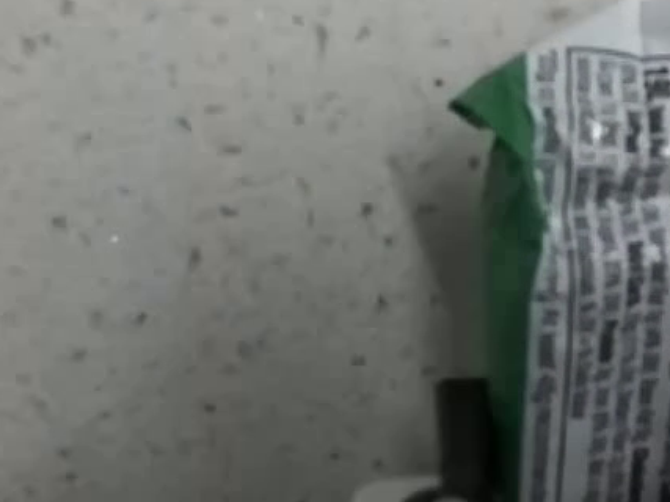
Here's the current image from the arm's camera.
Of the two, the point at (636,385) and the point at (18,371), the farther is the point at (18,371).
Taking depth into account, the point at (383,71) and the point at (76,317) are 6.8 cm apart.
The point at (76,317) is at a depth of 20.1 cm.
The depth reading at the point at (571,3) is 18.0 cm.
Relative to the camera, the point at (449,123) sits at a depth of 18.7 cm.
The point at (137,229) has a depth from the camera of 19.5 cm.
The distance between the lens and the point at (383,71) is 18.5 cm.
